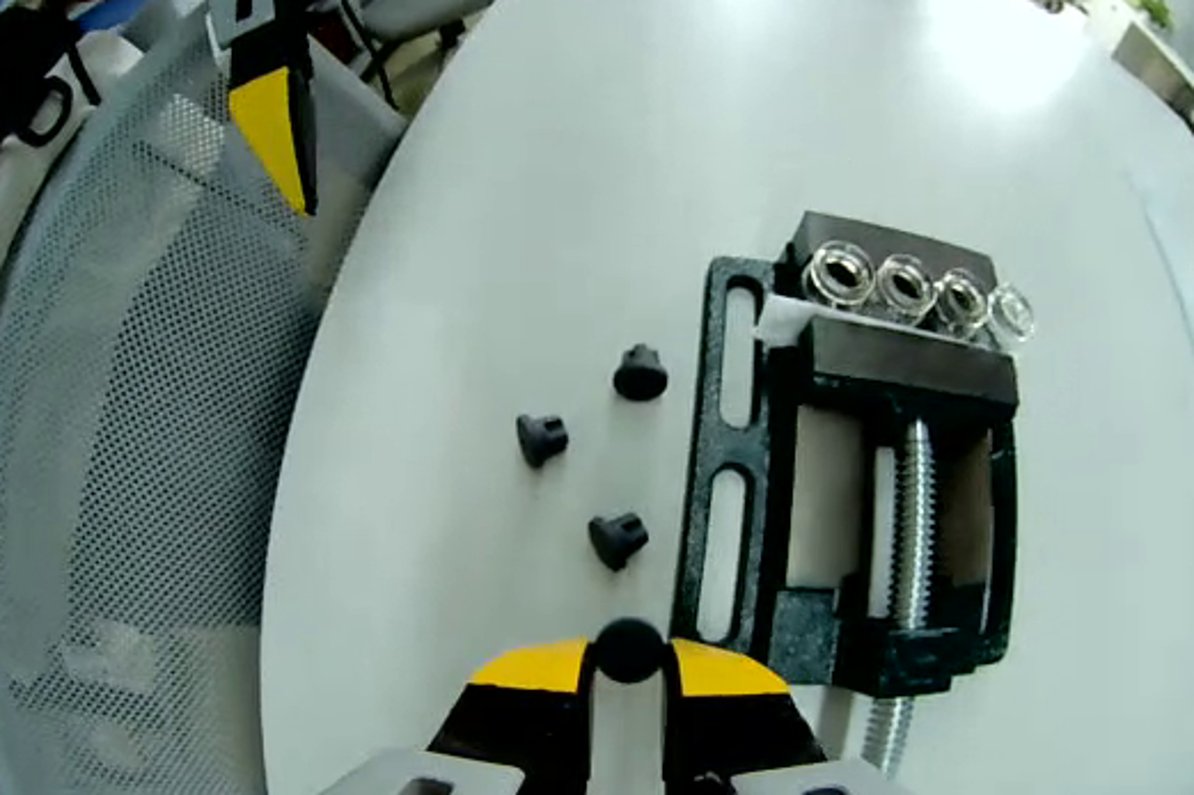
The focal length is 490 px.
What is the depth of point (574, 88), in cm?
23.6
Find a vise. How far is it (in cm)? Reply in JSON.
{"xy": [904, 381], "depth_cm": 12.8}
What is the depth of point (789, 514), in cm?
13.8
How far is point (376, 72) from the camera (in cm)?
135.9
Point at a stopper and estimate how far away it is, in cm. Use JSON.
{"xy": [629, 644], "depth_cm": 11.3}
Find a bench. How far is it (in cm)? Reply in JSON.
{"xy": [551, 172], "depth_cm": 21.4}
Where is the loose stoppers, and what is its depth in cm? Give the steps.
Location: (617, 541)
Edge pixels: (594, 550), (645, 524)
Size in the image = √((645 - 594)² + (550 - 524)²) = 57 px
Actual size ≈ 1.9 cm
Distance = focal length · actual size / size in the image = 490 · 1.9 / 57 = 16.3 cm
